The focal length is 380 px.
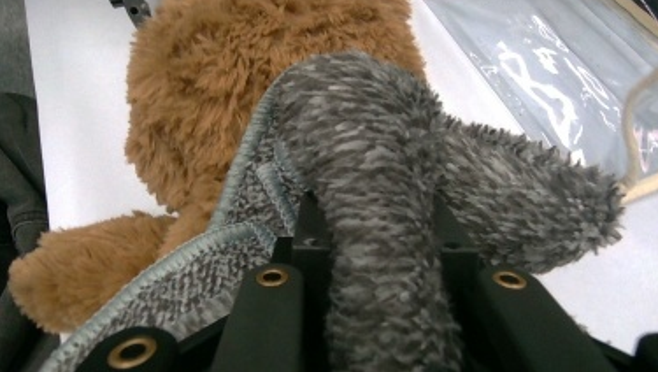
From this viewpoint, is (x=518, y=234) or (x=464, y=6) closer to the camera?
(x=518, y=234)

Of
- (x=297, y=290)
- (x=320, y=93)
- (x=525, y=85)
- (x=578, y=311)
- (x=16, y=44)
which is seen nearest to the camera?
(x=297, y=290)

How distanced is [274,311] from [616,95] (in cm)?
36.6

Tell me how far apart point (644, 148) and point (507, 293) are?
305 mm

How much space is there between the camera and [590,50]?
34.4 cm

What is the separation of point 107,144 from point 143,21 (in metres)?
0.094

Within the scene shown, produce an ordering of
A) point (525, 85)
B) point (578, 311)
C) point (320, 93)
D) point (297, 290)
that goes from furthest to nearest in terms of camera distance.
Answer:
point (525, 85) > point (578, 311) > point (320, 93) > point (297, 290)

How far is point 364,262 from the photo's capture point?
0.071 meters

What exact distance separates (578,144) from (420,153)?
252 millimetres

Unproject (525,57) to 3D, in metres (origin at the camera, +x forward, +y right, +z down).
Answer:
(0.326, 0.169, -0.111)

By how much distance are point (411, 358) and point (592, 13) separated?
0.449m

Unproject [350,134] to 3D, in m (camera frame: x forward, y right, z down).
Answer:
(0.084, 0.005, -0.011)

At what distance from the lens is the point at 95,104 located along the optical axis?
0.802ft

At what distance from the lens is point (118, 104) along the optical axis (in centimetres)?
24.7

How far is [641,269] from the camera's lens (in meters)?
0.229

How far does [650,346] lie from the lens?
0.056 metres

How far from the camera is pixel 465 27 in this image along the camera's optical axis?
1.112 ft

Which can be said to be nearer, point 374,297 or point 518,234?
point 374,297

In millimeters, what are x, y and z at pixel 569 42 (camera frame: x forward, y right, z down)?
(346, 219, -130)

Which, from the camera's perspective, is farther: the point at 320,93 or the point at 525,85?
the point at 525,85

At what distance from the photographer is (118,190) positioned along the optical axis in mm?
215

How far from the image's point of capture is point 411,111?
91mm

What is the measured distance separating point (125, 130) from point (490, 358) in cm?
24.1
